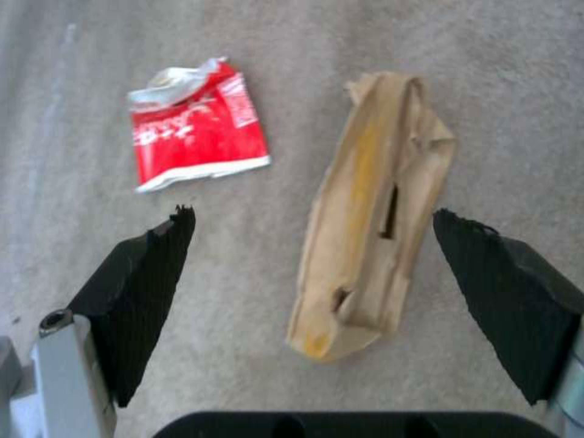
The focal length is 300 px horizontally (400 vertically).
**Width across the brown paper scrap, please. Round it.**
0.10 m

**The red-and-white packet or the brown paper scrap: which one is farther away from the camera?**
the red-and-white packet

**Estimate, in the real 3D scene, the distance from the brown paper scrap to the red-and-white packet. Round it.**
0.20 m

